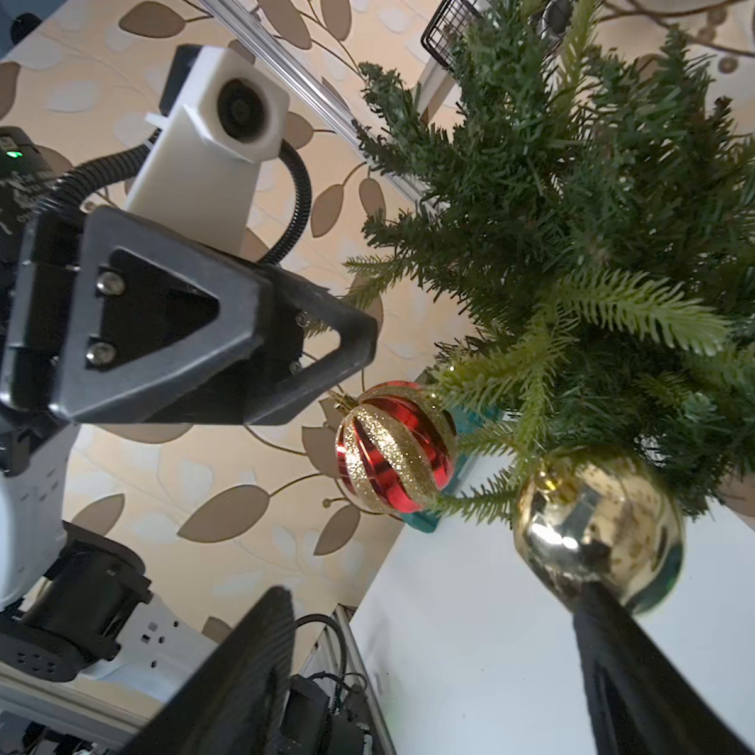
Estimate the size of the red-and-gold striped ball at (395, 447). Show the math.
True span ≈ 7.1 cm
Edges: (337, 431), (455, 464)
Apparent span = sqrt((455 - 337)^2 + (464 - 431)^2) = 123 px
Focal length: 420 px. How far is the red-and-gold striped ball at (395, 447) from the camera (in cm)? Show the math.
Depth = focal length * true span / apparent span = 420 * 7.1 / 123 = 24.2 cm
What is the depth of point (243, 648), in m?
0.08
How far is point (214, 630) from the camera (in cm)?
76.7
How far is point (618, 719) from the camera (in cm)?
7.8
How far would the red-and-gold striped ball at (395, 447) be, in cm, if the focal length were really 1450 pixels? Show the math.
Depth = focal length * true span / apparent span = 1450 * 7.1 / 123 = 83.7 cm
